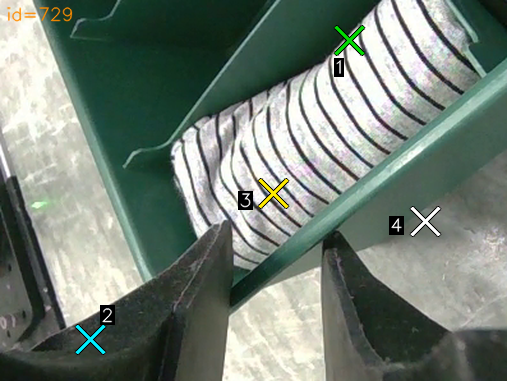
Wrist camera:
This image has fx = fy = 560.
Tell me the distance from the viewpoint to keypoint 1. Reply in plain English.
The depth is 152 mm.
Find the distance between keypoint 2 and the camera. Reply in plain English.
That's 76 mm.
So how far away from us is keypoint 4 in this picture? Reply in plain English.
Somewhere near 196 mm.
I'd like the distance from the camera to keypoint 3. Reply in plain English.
About 163 mm.
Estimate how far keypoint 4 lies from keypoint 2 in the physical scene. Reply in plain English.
146 mm
